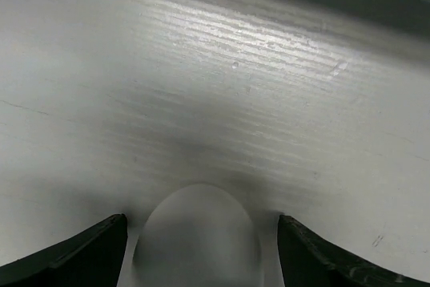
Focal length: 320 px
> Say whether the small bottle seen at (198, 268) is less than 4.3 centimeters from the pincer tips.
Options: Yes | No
Yes
